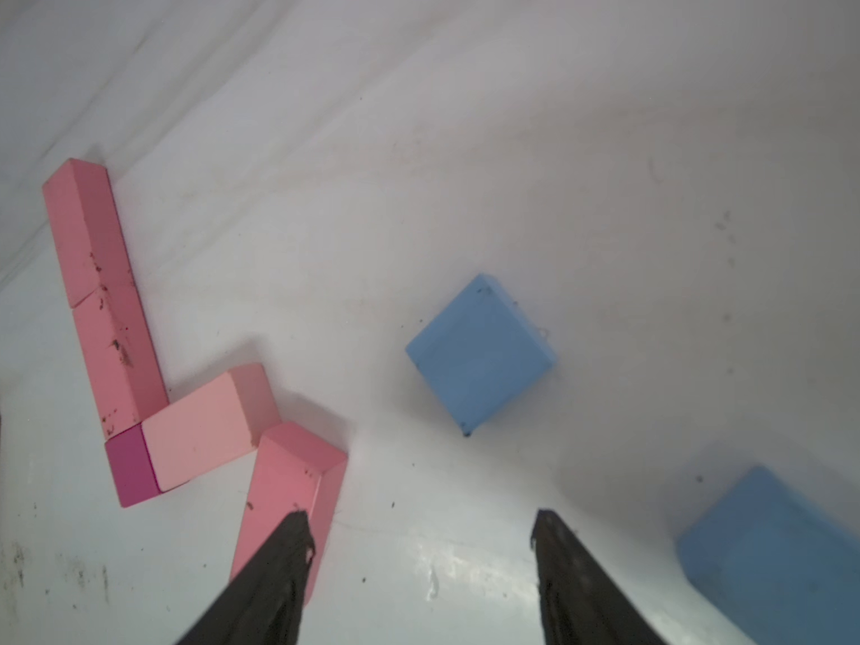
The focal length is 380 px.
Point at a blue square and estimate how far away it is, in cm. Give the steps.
Position in the image: (482, 352)
Opposite edges: (430, 389), (523, 315)
Size in the image = √((523 - 430)² + (389 - 315)²) = 119 px
True size ≈ 3.2 cm
Distance from the camera = focal length × true size / size in the image = 380 × 3.2 / 119 = 10.2 cm
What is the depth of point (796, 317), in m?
0.09
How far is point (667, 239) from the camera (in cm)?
9.4
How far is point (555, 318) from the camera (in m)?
0.10
